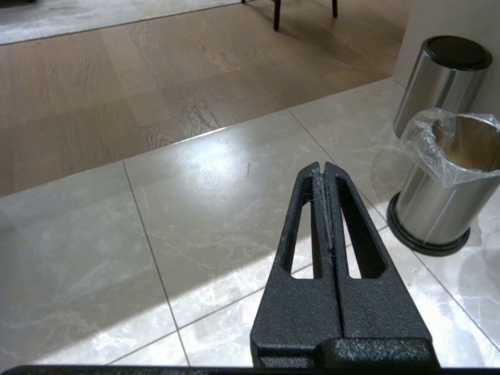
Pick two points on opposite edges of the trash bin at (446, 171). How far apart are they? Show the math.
Real span ≈ 36.4 cm
Edges: (394, 234), (493, 116)
Span in the image = √((493 − 394)² + (234 − 116)²) = 154 px
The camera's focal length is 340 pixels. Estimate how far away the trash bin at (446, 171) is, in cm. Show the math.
Depth = focal length × real span / span in the image = 340 × 36.4 / 154 = 80.4 cm
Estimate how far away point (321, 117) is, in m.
1.226
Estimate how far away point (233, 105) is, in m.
1.263
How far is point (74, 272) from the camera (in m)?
0.803
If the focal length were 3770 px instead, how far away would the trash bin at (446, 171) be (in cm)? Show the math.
Depth = focal length × real span / span in the image = 3770 × 36.4 / 154 = 891.1 cm
